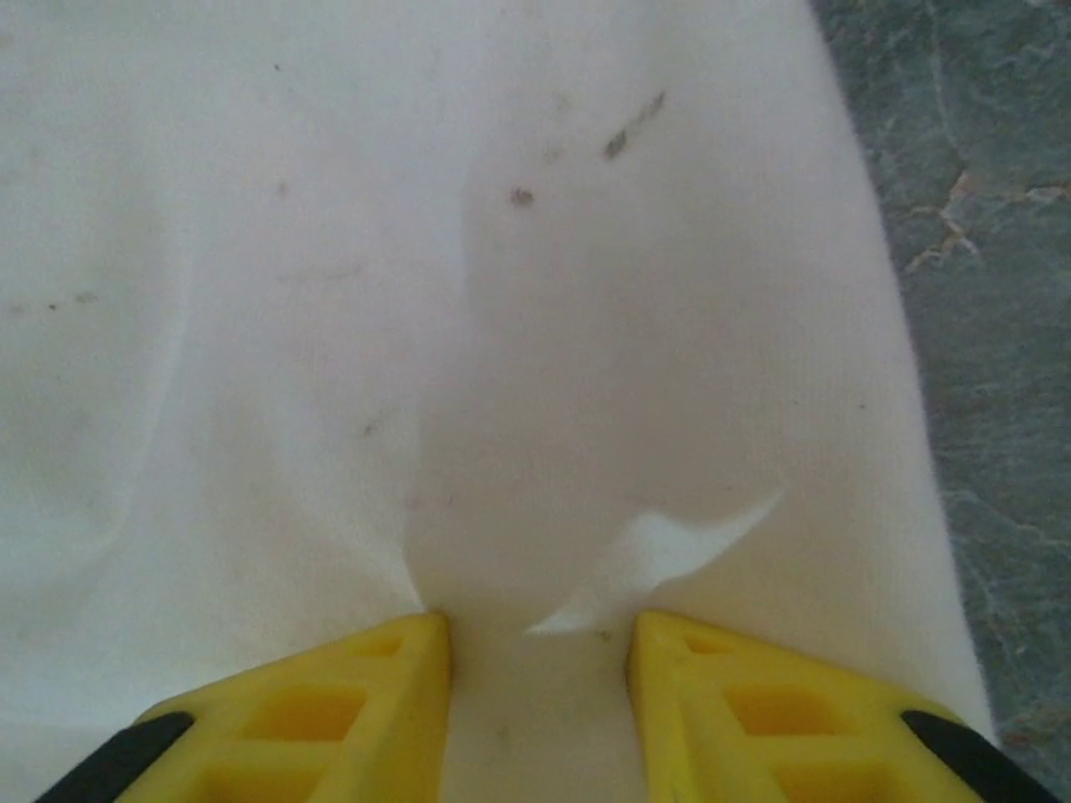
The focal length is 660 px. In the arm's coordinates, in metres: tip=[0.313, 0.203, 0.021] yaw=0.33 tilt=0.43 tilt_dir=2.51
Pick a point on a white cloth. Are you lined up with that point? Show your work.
White cloth: pixel (377, 335)
Where the gripper would land: (550, 633)
Error right in the image ≈ -0.026 m
Error up in the image ≈ 0.044 m
Image right, in the arm's axes = (cos(yaw), sin(yaw)) = (cos(0.33), sin(0.33)) = (0.946, 0.324)
Image up, in the arm's axes = (-sin(yaw), cos(yaw)) = (-0.324, 0.946)
Move = error right · image right + error up · image up = -0.026 · (0.946, 0.324) + 0.044 · (-0.324, 0.946) = (-0.039, 0.033) m
Goal = tip + move = (0.313, 0.203) + (-0.039, 0.033) = (0.274, 0.236) m
Length of the move = √((-0.039)² + 0.033²) = 0.051 m
Lined up (within 0.02 m)? 0.051 ≥ 0.02, so no
